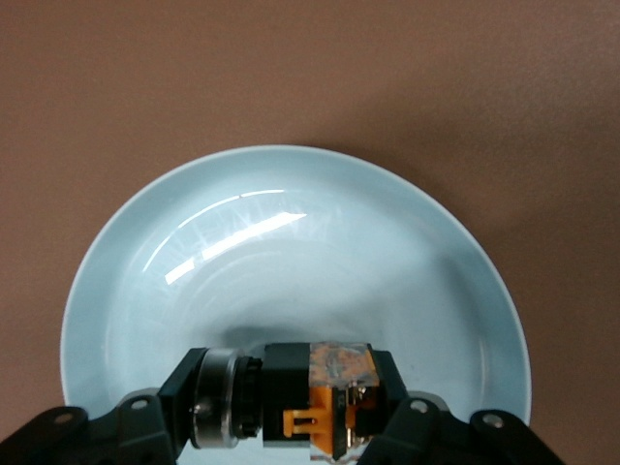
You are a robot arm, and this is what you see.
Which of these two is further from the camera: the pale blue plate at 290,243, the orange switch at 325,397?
pale blue plate

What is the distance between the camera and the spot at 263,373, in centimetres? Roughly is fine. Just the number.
13

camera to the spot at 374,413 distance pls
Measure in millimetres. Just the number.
122

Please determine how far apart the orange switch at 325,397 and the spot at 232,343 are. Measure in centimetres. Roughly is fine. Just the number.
6

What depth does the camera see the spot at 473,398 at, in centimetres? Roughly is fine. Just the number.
15

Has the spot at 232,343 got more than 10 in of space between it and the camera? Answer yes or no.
no

